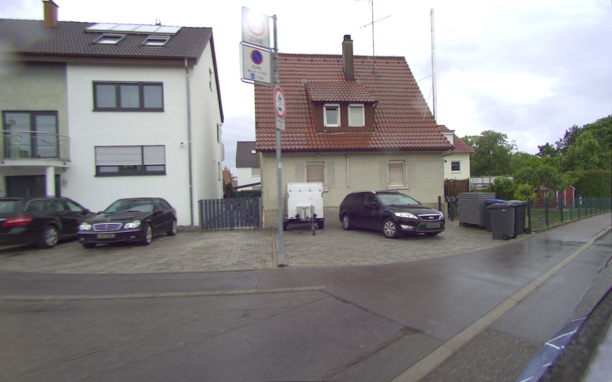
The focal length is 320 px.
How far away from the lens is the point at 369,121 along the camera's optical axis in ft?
52.5

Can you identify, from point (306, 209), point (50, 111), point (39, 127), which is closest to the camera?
point (306, 209)

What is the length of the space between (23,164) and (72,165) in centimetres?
177

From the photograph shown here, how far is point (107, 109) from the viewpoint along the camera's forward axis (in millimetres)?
13791

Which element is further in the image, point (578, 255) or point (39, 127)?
point (39, 127)

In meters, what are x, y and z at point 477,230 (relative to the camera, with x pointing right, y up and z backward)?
(6.03, -1.44, -10.89)

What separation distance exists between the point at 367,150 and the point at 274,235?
21.1ft

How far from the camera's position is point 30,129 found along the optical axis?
43.6 ft

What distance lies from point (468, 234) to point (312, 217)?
5197mm

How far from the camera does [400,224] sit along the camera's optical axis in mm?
9375

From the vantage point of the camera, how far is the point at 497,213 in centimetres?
954

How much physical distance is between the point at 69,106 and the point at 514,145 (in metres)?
92.0

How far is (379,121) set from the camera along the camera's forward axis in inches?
643

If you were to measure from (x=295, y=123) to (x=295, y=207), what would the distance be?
17.8 ft

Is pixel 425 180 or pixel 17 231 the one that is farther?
pixel 425 180

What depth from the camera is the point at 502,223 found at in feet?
31.1

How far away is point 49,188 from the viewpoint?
1245 centimetres

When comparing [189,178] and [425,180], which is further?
[425,180]

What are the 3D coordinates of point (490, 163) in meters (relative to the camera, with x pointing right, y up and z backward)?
(47.31, 5.74, -79.37)

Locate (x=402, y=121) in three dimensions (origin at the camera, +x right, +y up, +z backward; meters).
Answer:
(5.26, 3.30, -16.53)

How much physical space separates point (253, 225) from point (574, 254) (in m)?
11.8

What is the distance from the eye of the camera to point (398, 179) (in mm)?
15641

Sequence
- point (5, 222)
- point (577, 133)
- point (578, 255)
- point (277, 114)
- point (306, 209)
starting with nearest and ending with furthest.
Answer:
point (277, 114)
point (578, 255)
point (5, 222)
point (306, 209)
point (577, 133)
